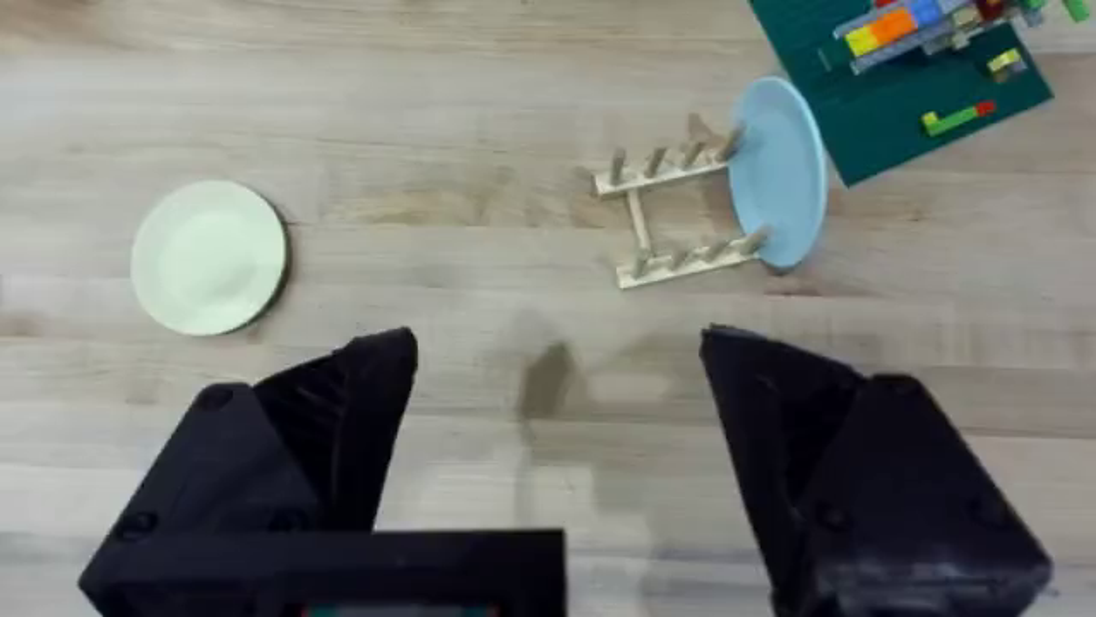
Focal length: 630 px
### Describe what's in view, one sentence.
A black gripper is over a light wood tabletop with a cream plate on the left, a blue plate standing in a wooden peg rack, and a green baseplate with colorful bricks at the top right.

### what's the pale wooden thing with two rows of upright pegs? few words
A wooden dish rack

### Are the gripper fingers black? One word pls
Yes

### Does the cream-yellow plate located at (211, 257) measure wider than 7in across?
No

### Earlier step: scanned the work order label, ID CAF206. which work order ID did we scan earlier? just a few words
Work order CAF206

